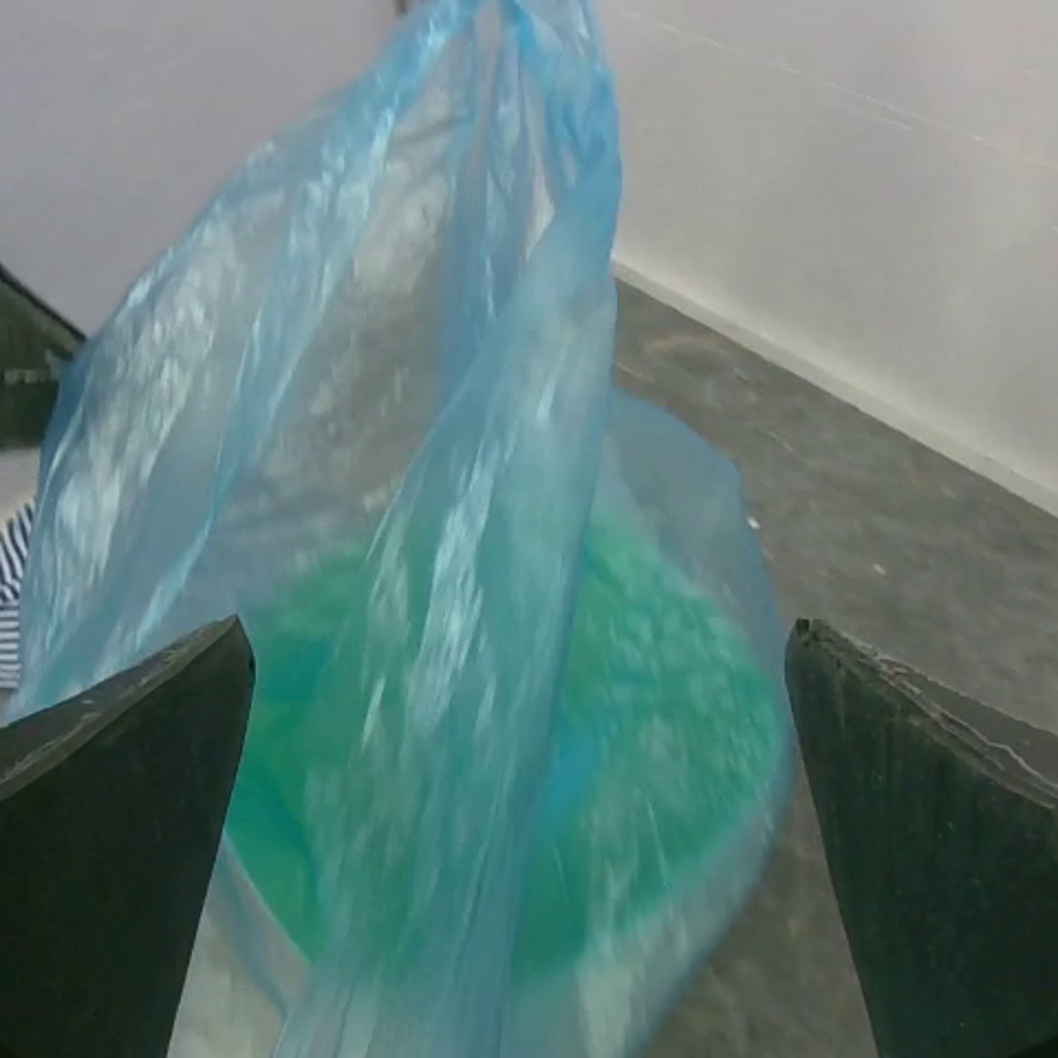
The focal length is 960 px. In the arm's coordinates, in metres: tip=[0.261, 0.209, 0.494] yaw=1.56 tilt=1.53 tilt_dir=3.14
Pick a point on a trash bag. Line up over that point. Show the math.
Trash bag: at (358, 463)
Spot straight below the gripper: (584, 962)
Offset right in the image: about -0.045 m
Offset up in the image: about 0.081 m
Image right, in the arm's axes = (cos(yaw), sin(yaw)) = (cos(1.56), sin(1.56)) = (0.011, 1.000)
Image up, in the arm's axes = (-sin(yaw), cos(yaw)) = (-1.000, 0.011)
Move = offset right * image right + offset up * image up = -0.045 * (0.011, 1.000) + 0.081 * (-1.000, 0.011) = (-0.081, -0.044) m
New position = tip + move = (0.261, 0.209) + (-0.081, -0.044) = (0.180, 0.165) m
Distance to move = sqrt((-0.081)^2 + (-0.044)^2) = 0.092 m
Lined up before moving (within 0.02 m)? 0.092 >= 0.02, so no
